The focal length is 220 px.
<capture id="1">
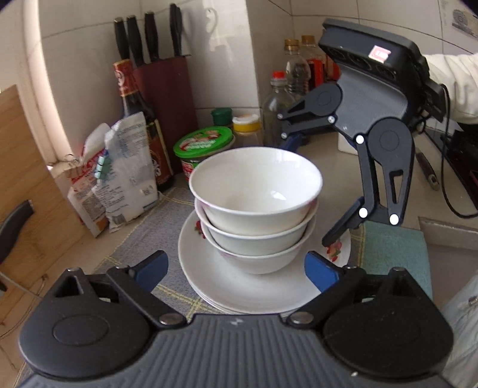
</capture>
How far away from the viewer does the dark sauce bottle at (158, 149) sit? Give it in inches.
14.0
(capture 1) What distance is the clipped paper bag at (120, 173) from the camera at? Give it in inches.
12.1
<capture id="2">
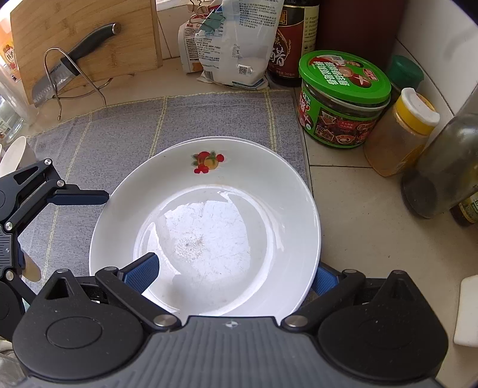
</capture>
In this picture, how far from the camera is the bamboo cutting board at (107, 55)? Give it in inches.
9.2
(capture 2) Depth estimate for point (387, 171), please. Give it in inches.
8.1
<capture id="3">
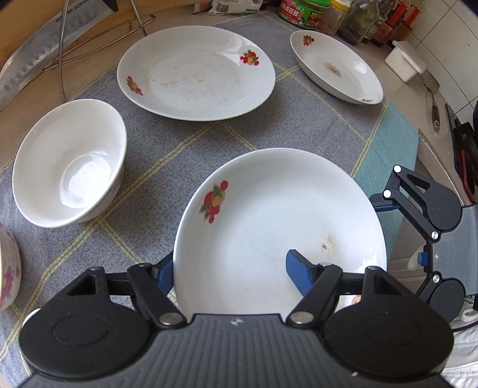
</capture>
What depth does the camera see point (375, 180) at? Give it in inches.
10.1
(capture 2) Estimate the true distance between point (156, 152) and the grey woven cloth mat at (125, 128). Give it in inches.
3.2
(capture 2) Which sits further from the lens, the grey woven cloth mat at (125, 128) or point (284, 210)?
grey woven cloth mat at (125, 128)
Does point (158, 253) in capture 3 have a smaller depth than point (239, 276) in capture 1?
yes
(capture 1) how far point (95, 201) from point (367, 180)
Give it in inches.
14.3
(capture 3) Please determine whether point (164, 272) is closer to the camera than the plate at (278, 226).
yes
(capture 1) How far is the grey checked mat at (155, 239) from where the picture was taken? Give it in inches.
11.9
